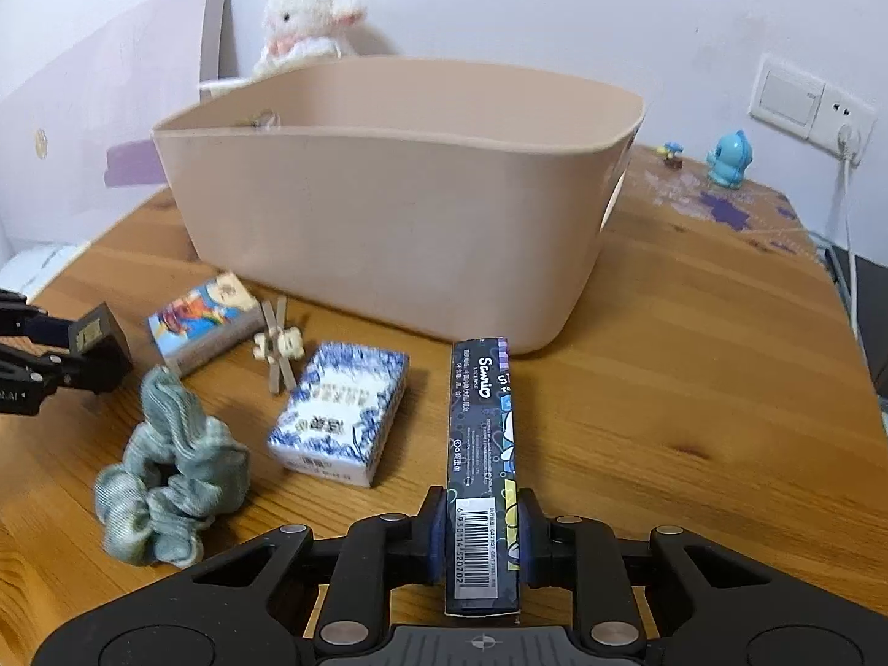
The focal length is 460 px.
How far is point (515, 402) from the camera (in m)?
0.23
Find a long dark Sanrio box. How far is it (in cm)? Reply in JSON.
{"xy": [480, 538], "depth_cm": 12.8}
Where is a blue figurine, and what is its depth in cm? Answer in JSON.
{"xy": [729, 161], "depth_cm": 42.5}
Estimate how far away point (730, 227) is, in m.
0.38
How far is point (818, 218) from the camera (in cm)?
48.1
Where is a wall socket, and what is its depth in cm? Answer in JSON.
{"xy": [824, 136], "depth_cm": 39.5}
